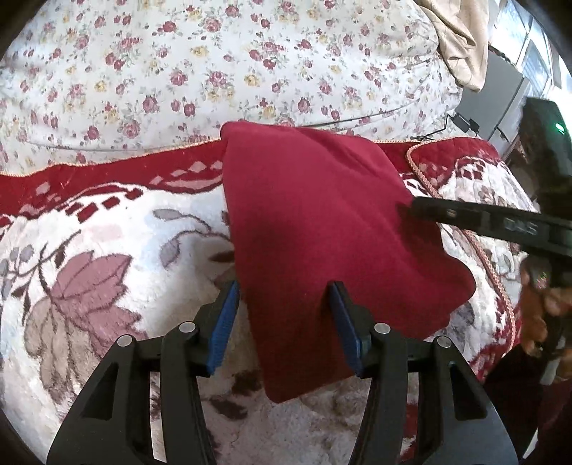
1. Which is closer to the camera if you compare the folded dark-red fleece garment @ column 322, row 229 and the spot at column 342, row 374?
The spot at column 342, row 374
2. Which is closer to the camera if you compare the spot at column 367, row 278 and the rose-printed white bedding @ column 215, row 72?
The spot at column 367, row 278
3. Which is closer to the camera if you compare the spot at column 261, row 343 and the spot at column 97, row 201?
The spot at column 261, row 343
